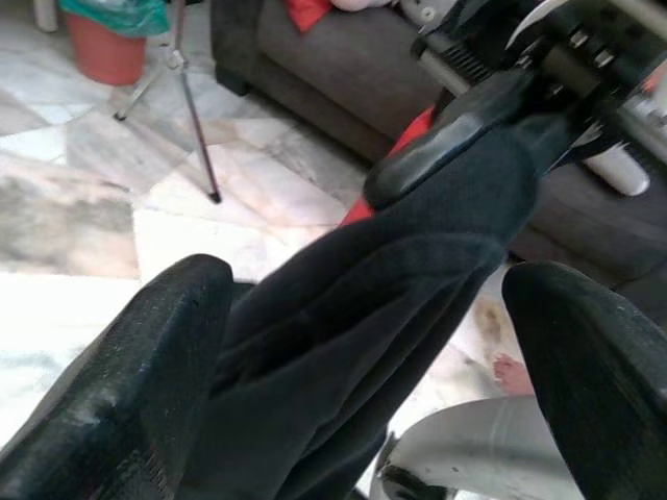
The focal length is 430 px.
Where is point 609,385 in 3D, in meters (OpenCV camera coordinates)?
(0.042, 0.021, 0.065)

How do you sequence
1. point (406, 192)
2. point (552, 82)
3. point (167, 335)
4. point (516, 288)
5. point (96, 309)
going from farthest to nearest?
point (96, 309) → point (552, 82) → point (406, 192) → point (516, 288) → point (167, 335)

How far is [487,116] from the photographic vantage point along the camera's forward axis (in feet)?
0.469

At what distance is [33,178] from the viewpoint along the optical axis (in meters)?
1.032

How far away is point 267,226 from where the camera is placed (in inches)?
47.54

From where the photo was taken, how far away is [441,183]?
12.9cm

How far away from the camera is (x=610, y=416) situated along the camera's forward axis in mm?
64

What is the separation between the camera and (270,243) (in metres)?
1.170

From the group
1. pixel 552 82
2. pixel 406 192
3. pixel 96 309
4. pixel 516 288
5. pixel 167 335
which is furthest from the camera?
pixel 96 309

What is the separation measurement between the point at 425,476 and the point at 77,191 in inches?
41.14

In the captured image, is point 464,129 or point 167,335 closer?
point 167,335

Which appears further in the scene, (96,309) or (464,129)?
(96,309)

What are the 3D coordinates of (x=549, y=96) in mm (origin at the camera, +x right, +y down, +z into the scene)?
(81, -59, 162)

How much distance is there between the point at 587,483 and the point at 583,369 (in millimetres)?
19

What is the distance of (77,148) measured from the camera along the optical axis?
1.133 m

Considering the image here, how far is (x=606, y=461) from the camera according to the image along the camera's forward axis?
0.066m

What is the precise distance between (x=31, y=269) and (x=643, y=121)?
3.552ft

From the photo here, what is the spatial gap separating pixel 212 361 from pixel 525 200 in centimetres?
11.3

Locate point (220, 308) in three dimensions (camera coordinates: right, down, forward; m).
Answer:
(-0.024, 0.012, 0.086)

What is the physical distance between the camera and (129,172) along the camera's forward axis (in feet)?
3.759

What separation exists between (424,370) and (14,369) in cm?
91.2

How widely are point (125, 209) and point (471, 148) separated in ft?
3.611

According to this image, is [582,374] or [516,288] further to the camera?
[516,288]
